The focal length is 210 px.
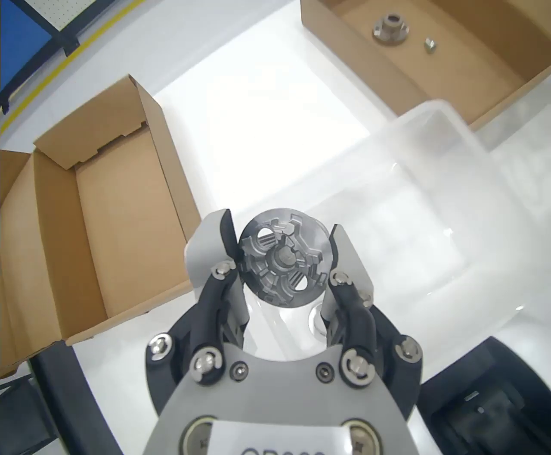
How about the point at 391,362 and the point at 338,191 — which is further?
the point at 338,191

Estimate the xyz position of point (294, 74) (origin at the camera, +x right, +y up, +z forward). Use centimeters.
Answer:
(3.5, 23.9, 31.1)

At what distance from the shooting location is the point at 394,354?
7.1 centimetres

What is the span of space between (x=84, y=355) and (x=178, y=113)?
1.447ft

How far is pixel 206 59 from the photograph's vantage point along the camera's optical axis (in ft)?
1.136

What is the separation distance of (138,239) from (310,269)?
12.46 inches

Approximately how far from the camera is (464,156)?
0.667 feet

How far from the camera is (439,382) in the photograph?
513 mm

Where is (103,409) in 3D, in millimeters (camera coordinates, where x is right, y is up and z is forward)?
(-278, -298, 307)

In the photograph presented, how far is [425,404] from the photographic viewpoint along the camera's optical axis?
0.494 m

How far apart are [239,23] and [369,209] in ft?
1.503

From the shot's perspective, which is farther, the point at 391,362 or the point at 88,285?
the point at 88,285

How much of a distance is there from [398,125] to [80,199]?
50.4 centimetres

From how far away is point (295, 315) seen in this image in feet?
0.882

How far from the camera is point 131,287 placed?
32.0 cm

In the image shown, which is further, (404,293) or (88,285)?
(88,285)

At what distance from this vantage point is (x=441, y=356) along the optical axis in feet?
0.778
